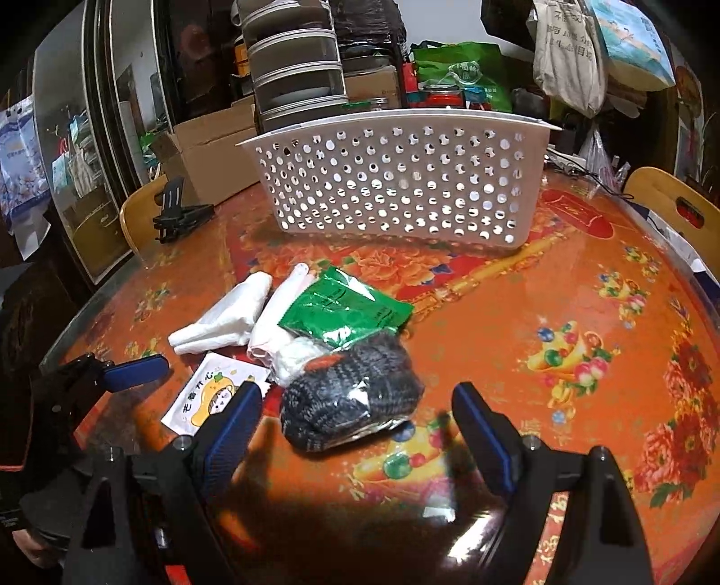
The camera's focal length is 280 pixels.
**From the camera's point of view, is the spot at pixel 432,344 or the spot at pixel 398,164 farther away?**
The spot at pixel 398,164

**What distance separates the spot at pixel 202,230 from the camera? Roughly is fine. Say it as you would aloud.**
Forty centimetres

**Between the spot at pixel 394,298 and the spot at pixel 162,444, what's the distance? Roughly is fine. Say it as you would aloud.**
Twenty centimetres

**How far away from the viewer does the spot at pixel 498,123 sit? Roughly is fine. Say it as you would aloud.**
Fourteen centimetres

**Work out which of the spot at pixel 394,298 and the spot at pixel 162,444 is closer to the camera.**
The spot at pixel 162,444

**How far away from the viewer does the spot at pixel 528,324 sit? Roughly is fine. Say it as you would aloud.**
Sixteen centimetres

